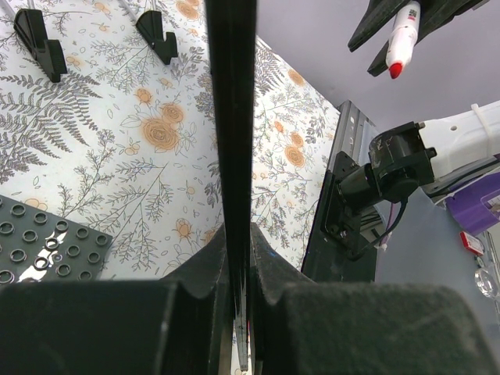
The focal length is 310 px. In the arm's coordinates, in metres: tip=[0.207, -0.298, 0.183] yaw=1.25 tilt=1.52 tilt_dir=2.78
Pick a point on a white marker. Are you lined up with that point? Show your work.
White marker: pixel (403, 38)
Going straight down, the gripper lands at: (139, 305)
Gap right in the image ≈ 0.008 m
Gap up in the image ≈ 0.034 m
Image right, in the arm's axes = (cos(yaw), sin(yaw)) = (cos(1.25), sin(1.25)) = (0.315, 0.949)
Image up, in the arm's axes = (-sin(yaw), cos(yaw)) = (-0.949, 0.315)
Move = gap right · image right + gap up · image up = 0.008 · (0.315, 0.949) + 0.034 · (-0.949, 0.315) = (-0.030, 0.018) m
New position = tip + move = (0.207, -0.298) + (-0.030, 0.018) = (0.177, -0.280) m
Length of the move = √((-0.030)² + 0.018²) = 0.035 m
Lined up (within 0.02 m)? 0.035 ≥ 0.02, so no
